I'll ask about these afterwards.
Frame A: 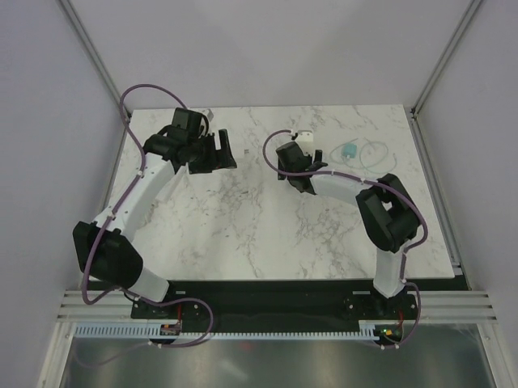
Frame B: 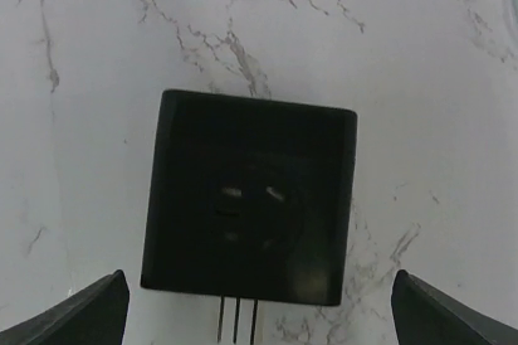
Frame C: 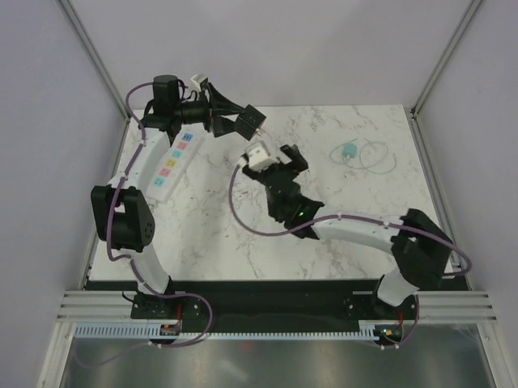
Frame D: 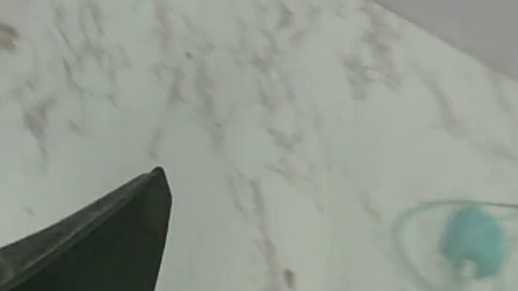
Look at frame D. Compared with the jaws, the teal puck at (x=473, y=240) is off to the right.
